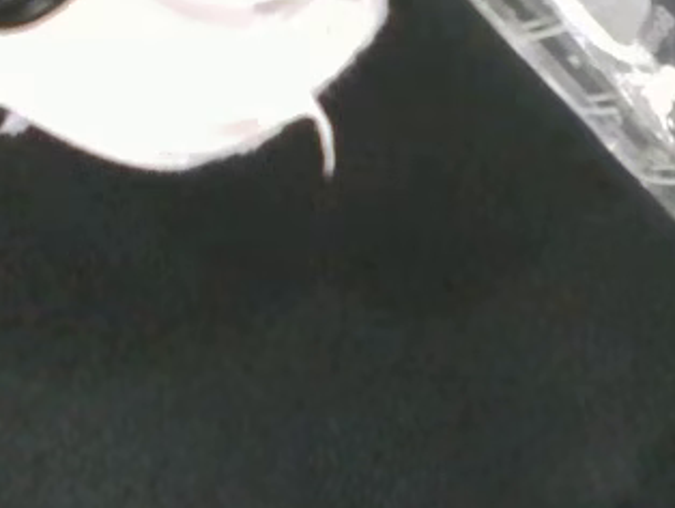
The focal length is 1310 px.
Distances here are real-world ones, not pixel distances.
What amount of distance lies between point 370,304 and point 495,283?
2.5cm

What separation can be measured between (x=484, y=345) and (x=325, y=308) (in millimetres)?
32

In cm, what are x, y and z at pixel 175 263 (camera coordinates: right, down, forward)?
(-3.0, 0.2, 24.9)

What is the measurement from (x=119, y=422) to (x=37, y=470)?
0.055 ft

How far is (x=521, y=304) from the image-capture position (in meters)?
0.252

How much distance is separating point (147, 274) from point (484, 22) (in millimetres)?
80

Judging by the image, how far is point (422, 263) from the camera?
25.1 centimetres

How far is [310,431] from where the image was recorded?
9.89 inches

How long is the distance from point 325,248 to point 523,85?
49mm

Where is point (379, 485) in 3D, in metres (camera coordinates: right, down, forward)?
(0.008, 0.044, 0.252)

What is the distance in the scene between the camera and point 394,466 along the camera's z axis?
252mm

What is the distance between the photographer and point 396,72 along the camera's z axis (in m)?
0.250

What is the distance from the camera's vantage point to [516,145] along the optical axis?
251 mm

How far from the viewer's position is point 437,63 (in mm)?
250

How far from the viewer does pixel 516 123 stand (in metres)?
0.251

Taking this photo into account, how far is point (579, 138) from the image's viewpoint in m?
0.252

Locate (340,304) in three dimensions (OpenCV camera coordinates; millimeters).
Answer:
(1, 10, 251)

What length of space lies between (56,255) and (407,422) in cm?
7.2
